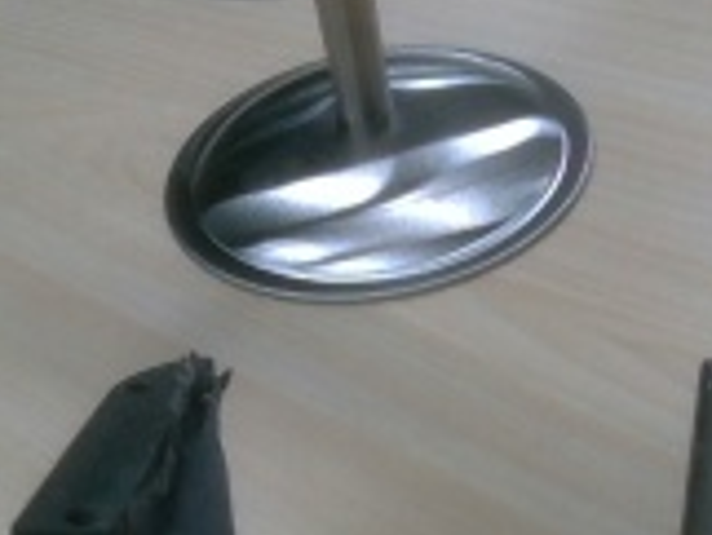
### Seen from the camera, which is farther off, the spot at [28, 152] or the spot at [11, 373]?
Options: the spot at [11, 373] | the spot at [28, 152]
the spot at [28, 152]

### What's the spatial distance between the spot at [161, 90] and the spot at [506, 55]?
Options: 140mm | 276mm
140mm

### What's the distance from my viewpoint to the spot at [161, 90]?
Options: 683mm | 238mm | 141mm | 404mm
404mm

